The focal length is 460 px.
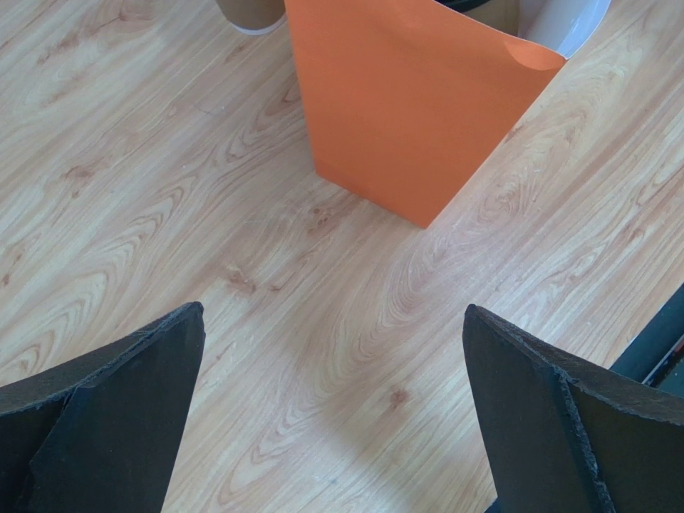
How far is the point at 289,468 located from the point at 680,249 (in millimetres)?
396

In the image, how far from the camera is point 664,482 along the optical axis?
0.059 meters

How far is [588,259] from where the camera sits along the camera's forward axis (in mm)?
415

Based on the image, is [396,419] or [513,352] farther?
[396,419]

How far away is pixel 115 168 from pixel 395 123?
0.972 ft

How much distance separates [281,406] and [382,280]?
0.140 m

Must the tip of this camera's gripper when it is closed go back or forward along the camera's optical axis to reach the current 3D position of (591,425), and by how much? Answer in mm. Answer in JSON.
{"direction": "back", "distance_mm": 74}

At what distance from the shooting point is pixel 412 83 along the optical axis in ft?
0.666

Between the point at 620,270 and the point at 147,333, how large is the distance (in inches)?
16.63

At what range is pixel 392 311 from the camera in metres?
0.407

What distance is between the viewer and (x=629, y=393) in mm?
80

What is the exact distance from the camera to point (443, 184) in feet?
0.962

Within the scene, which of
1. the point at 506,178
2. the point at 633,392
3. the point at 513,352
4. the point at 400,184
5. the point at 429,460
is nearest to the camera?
the point at 633,392

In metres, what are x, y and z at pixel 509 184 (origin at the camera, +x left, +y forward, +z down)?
(-0.152, 0.424, -0.065)

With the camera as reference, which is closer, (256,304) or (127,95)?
(256,304)

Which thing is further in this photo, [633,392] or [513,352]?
[513,352]

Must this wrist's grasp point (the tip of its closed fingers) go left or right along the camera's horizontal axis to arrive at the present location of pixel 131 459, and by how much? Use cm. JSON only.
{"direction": "left", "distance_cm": 4.1}

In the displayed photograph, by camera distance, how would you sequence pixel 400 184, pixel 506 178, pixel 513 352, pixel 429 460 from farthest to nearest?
pixel 506 178 → pixel 429 460 → pixel 400 184 → pixel 513 352

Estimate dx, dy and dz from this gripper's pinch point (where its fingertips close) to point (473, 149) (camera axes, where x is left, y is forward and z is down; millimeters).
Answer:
(-69, 85, -74)

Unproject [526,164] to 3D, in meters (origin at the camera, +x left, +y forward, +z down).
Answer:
(-0.169, 0.427, -0.084)

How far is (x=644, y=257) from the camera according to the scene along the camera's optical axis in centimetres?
41.6

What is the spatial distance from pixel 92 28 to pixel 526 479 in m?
0.518

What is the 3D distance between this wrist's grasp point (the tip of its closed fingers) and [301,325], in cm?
26.0

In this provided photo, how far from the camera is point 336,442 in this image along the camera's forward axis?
391 millimetres

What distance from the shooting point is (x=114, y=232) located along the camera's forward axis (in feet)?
1.359

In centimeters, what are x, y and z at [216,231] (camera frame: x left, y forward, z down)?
(11.3, 41.5, -2.3)

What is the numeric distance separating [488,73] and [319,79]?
0.097 m
